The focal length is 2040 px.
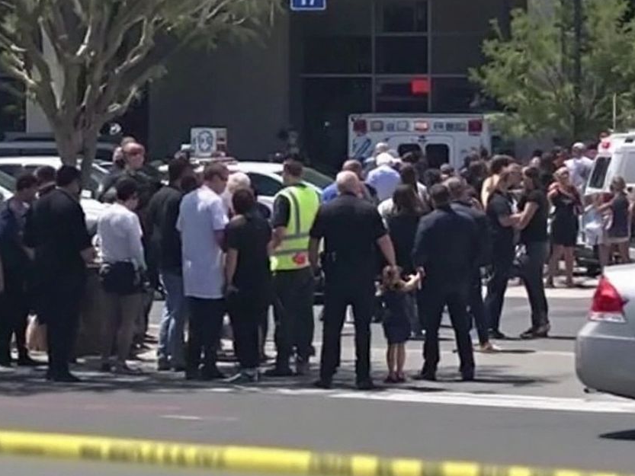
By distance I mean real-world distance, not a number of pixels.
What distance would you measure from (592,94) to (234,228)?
70.1 feet

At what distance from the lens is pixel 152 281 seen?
18.8 m

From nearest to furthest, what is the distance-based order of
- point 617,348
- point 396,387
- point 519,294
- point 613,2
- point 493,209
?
point 617,348, point 396,387, point 493,209, point 519,294, point 613,2

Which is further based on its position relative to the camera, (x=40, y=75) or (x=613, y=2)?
(x=613, y=2)

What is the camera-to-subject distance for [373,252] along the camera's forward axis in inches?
645

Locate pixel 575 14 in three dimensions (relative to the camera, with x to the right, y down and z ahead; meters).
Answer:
(4.56, -3.95, 35.94)

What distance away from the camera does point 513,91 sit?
3732 cm

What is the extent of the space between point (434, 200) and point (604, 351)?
3884mm

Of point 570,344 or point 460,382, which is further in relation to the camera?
point 570,344

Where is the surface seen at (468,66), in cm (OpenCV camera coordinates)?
(387, -440, 5236)

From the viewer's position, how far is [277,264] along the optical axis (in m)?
17.1

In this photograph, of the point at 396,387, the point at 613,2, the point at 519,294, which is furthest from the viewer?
the point at 613,2

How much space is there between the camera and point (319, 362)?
17.9 meters

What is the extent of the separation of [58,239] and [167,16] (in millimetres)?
3252

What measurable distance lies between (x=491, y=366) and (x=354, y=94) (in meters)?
36.5

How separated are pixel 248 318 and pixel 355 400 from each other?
1.45 m

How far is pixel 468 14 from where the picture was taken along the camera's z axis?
52.3 meters

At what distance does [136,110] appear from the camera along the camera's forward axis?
178 feet

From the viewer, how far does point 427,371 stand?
56.6 feet

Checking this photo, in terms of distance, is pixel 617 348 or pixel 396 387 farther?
pixel 396 387

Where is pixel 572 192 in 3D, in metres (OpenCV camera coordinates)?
(3.26, -0.58, 26.03)

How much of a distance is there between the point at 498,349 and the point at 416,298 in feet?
6.86

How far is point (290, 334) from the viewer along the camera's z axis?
688 inches
